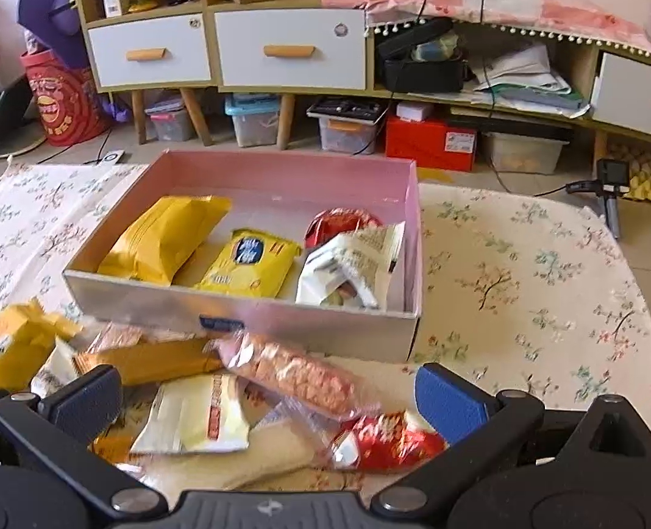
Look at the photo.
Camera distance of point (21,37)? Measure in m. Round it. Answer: 1.28 metres.
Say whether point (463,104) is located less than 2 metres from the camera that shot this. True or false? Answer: True.
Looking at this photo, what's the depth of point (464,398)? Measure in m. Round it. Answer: 0.10 metres.
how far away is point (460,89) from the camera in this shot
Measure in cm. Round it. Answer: 96 centimetres.
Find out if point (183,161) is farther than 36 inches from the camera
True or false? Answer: False.
